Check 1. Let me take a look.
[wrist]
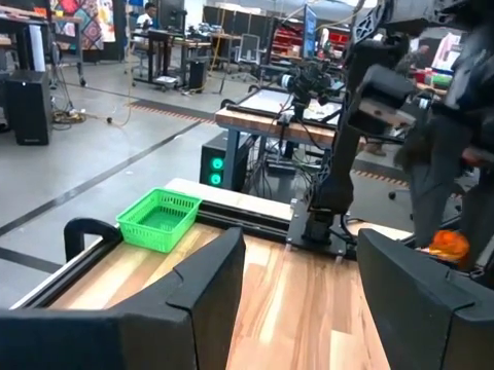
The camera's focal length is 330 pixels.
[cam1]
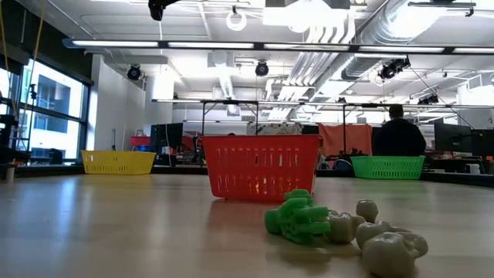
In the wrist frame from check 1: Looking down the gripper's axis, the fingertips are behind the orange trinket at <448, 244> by eight centimetres.
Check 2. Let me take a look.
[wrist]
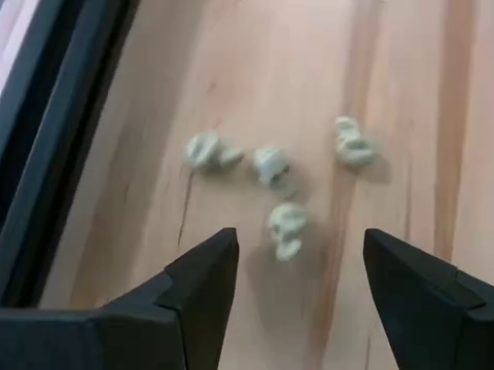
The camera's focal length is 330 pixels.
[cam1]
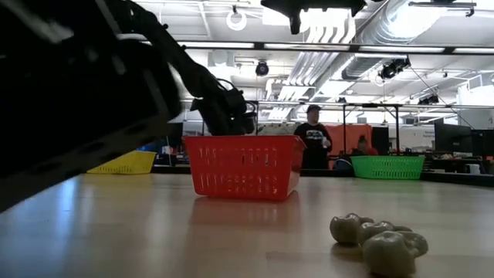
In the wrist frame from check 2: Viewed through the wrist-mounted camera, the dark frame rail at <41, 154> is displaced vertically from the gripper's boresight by three centimetres up.
